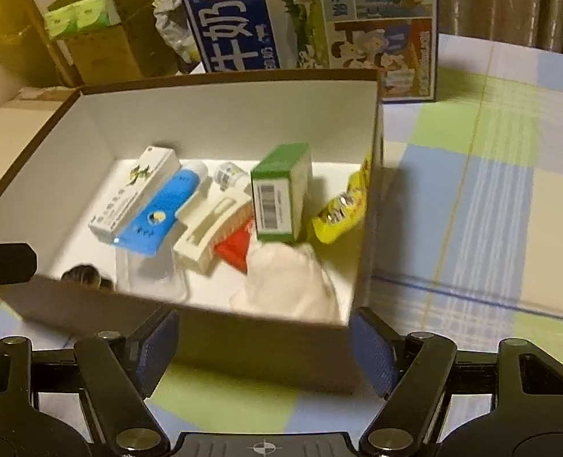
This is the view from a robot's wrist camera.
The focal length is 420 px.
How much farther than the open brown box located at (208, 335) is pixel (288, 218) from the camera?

Around 2.4 inches

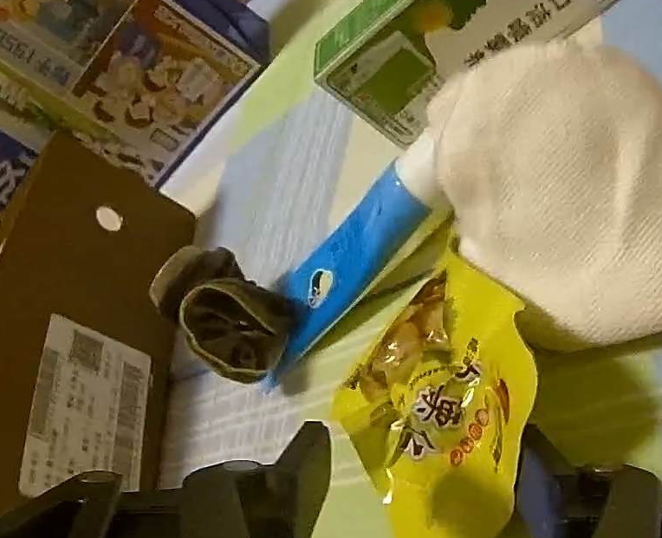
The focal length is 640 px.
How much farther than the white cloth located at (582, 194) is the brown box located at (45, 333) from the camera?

Around 6.8 inches

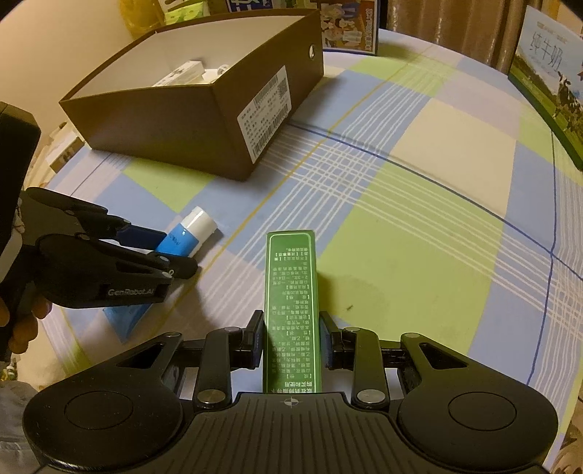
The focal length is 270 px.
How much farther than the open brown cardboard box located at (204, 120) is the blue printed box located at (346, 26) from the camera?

Around 5.5 inches

